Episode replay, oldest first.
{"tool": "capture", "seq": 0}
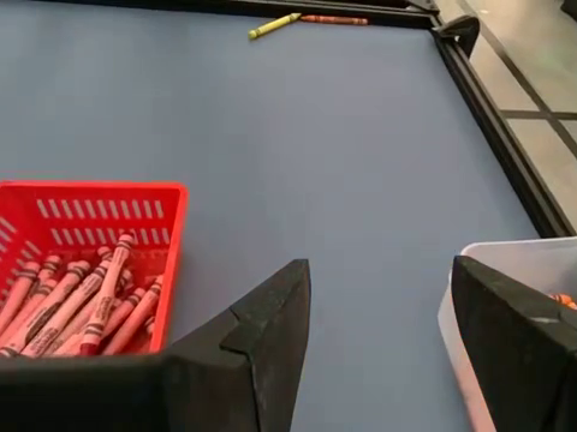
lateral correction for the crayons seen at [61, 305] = left
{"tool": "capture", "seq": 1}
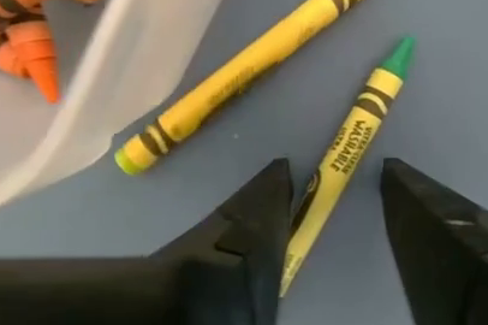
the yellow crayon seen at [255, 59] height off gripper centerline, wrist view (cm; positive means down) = -3.5
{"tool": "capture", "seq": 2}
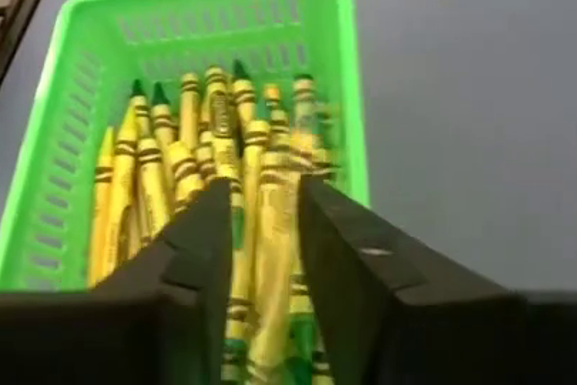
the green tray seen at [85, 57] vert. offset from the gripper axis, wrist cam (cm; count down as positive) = -1.7
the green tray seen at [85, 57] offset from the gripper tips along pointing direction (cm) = 9.0
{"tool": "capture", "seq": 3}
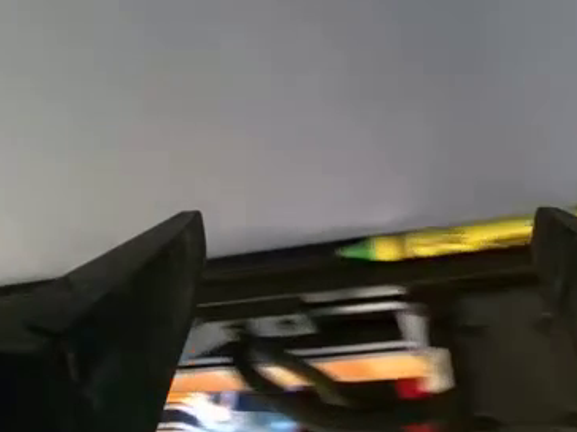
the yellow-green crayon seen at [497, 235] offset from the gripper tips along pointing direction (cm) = 5.0
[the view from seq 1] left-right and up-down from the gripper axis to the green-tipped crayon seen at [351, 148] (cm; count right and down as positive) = 0.4, -1.3
